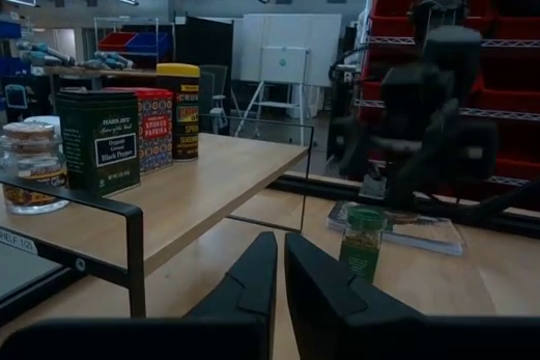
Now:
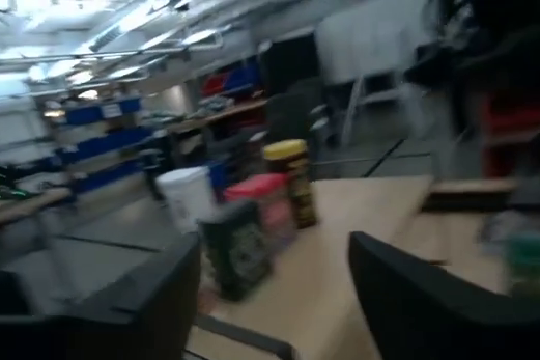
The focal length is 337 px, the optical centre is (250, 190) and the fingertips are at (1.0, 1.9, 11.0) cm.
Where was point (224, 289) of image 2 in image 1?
[72, 176]
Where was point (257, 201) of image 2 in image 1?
[139, 102]
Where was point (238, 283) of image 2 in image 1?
[92, 175]
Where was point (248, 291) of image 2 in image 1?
[100, 188]
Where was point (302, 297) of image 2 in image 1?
[161, 203]
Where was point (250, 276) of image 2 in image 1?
[108, 172]
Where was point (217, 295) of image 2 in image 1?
[63, 180]
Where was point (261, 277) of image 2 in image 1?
[120, 182]
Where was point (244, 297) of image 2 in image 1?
[95, 192]
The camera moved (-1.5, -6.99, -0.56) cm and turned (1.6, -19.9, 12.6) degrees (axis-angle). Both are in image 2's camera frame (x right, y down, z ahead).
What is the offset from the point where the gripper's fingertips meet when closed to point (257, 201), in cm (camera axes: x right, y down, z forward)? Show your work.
In image 1: (139, 102)
Lens distortion: small
With the camera's turn undone = (139, 102) rotated by (-1.6, 19.9, -12.6) degrees = (245, 129)
Parallax in y = 129 − 201 = -72 px
Pixels from centre = 129 − 190 = -61 px
Depth = (focal length × move down − pixels from centre × move ahead) / parallax = (337 × (-6.99) − (-61) × (-0.56)) / (-72) = (-2355.63 − 34.16) / (-72) = -2389.79 / (-72) = 33.2 cm
Right of the camera = (x − centre x) × depth / focal length = (257 − 250) × 33.2 / 337 = 0.7 cm
Down from the camera = (y − centre y) × depth / focal length = (201 − 190) × 33.2 / 337 = 1.1 cm
Offset = (right, down, depth) − fingertips = (0.7, 1.1, 33.2) − (1.0, 1.9, 11.0) = (-0.3, -0.8, 22.2) cm
Would the fingertips close on that exact spot? no
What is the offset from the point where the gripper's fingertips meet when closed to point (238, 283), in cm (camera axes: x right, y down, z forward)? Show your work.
In image 1: (92, 175)
Lens distortion: small
With the camera's turn undone = (92, 175) rotated by (-1.6, 19.9, -12.6) degrees = (220, 205)
Parallax in y = 205 − 283 = -78 px
Pixels from centre = 205 − 190 = 15 px
Depth = (focal length × move down − pixels from centre × move ahead) / parallax = (337 × (-6.99) − 15 × (-0.56)) / (-78) = (-2355.63 − (-8.4)) / (-78) = -2347.23 / (-78) = 30.1 cm
Right of the camera = (x − centre x) × depth / focal length = (238 − 250) × 30.1 / 337 = -1.1 cm
Down from the camera = (y − centre y) × depth / focal length = (283 − 190) × 30.1 / 337 = 8.3 cm
Offset = (right, down, depth) − fingertips = (-1.1, 8.3, 30.1) − (1.0, 1.9, 11.0) = (-2.1, 6.4, 19.1) cm
Would the fingertips close on that exact spot? no
